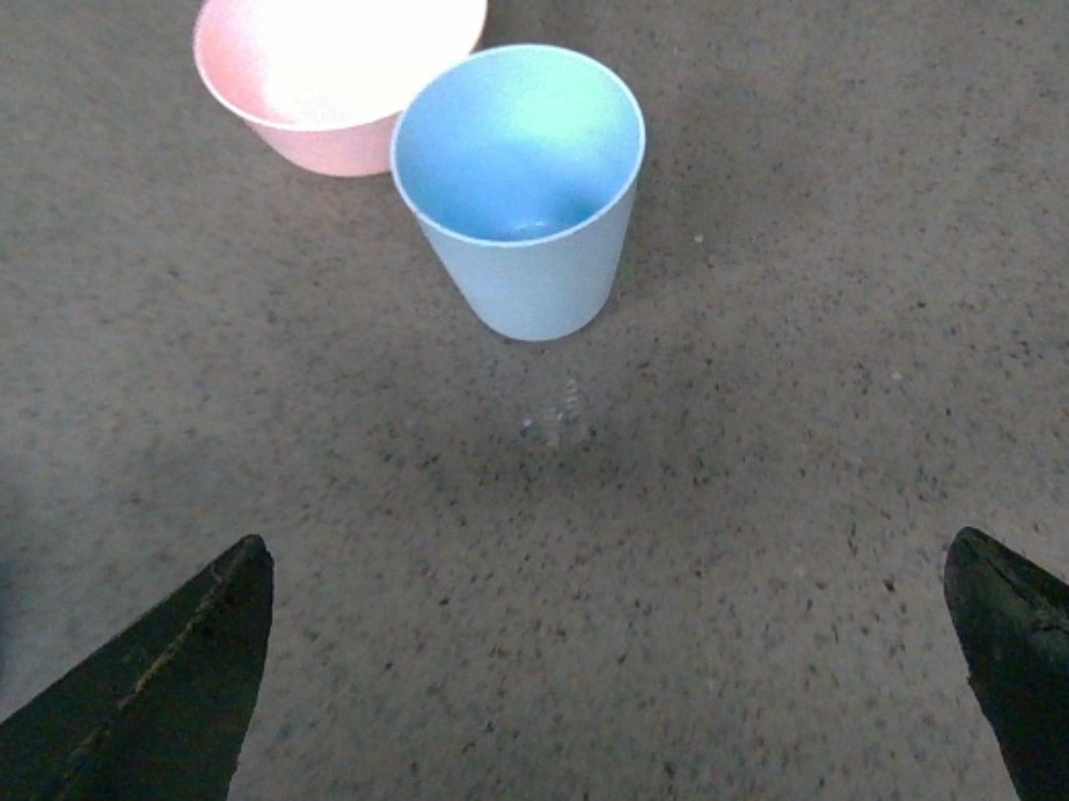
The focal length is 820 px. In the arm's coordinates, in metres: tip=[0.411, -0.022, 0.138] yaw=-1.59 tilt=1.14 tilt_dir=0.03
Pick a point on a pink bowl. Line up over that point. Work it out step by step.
Pink bowl: pixel (338, 44)
Where the gripper would land: (617, 778)
Gap right in the picture ≈ -0.114 m
Gap up in the picture ≈ 0.301 m
Picture right, in the arm's axes = (cos(yaw), sin(yaw)) = (cos(-1.59), sin(-1.59)) = (-0.019, -1.000)
Picture up, in the arm's axes = (-sin(yaw), cos(yaw)) = (1.000, -0.019)
Move = gap right * picture right + gap up * picture up = -0.114 * (-0.019, -1.000) + 0.301 * (1.000, -0.019) = (0.303, 0.108) m
Goal = tip + move = (0.411, -0.022) + (0.303, 0.108) = (0.714, 0.086) m
Distance to move = sqrt(0.303^2 + 0.108^2) = 0.322 m
Lined up before moving (within 0.02 m)? 0.322 >= 0.02, so no
